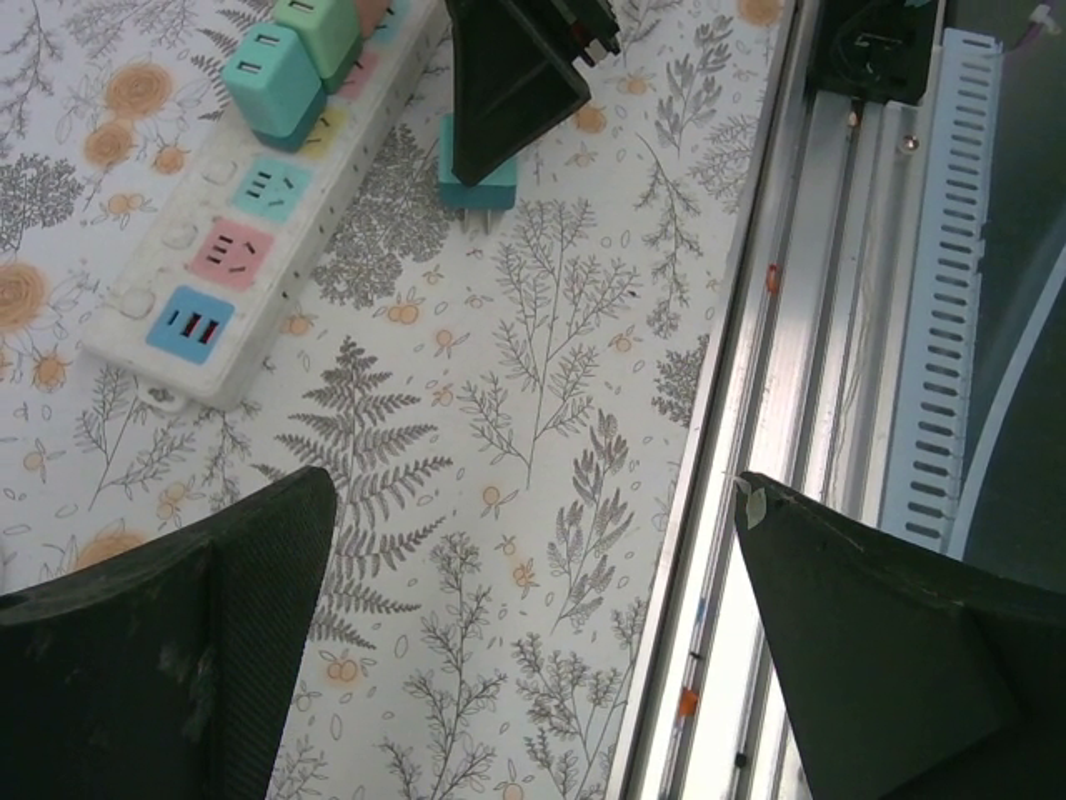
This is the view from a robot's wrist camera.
For the white power strip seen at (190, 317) versus the teal block seen at (272, 79) in the camera frame, the vertical direction is down.
Centring the white power strip horizontally in the photo means moving it to the right.
